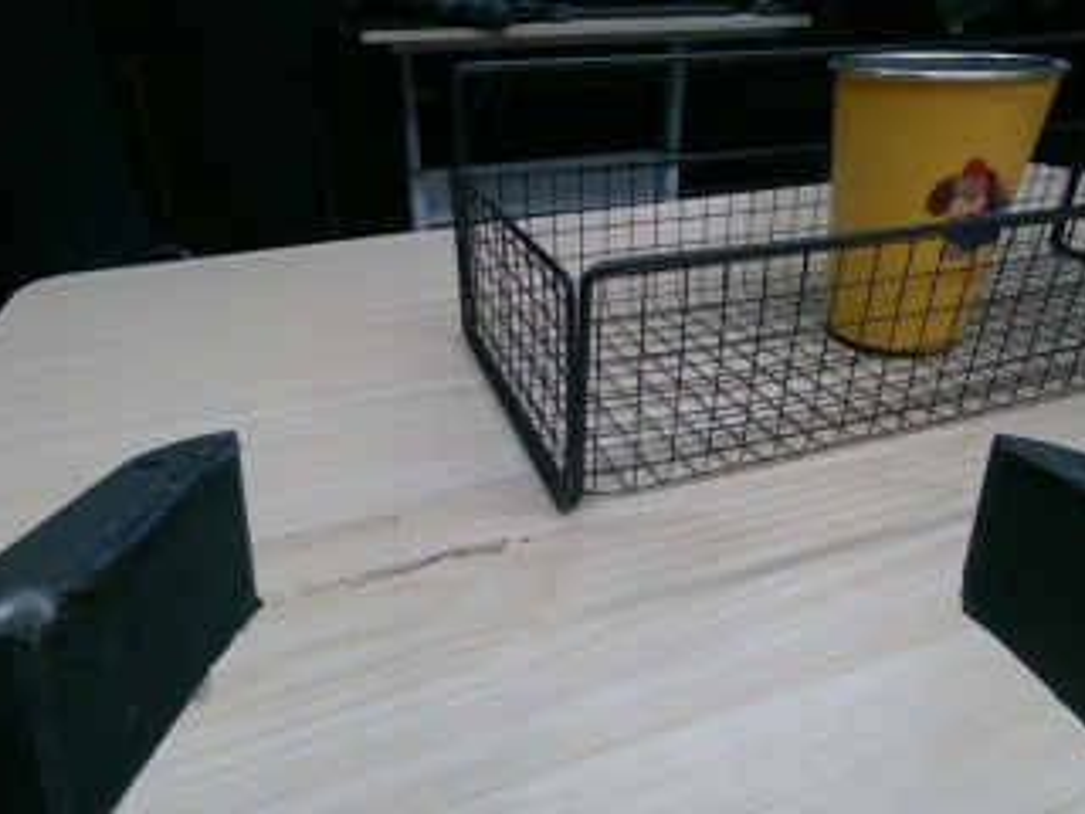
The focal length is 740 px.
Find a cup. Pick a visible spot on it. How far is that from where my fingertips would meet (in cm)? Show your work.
Where the fingertips would meet: pixel (605, 456), depth ≈ 11.4 cm
Cup: pixel (940, 110), depth ≈ 26.5 cm
Forward = object depth - fingertip depth = 26.5 - 11.4 = 15.1 cm
Right of the fingertips ≈ 13.5 cm
Down from the fingertips ≈ -11.5 cm
Distance = √(forward² + right² + down²) = √(15.1² + 13.5² + (-11.5)²) = 23.3 cm
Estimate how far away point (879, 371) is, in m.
0.313
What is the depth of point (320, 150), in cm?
150.1
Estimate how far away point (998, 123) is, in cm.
26.4
